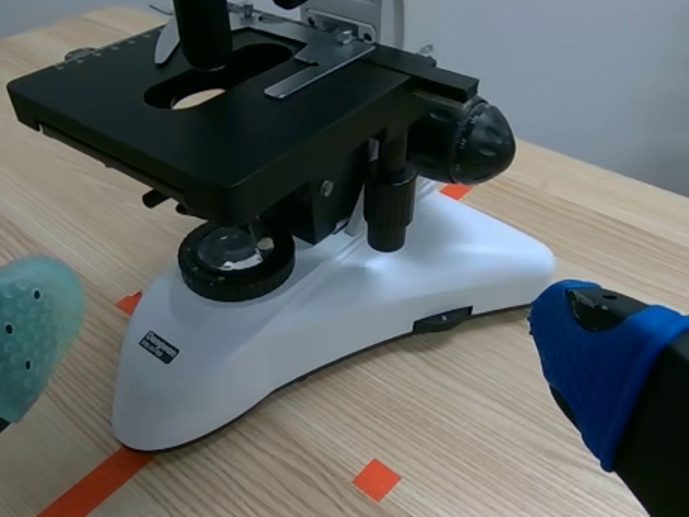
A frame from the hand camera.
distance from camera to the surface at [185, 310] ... 32.4 cm.
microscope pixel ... [311, 215]
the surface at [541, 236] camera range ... 49.2 cm.
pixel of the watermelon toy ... No watermelon toy visible.
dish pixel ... Can't see any dish.
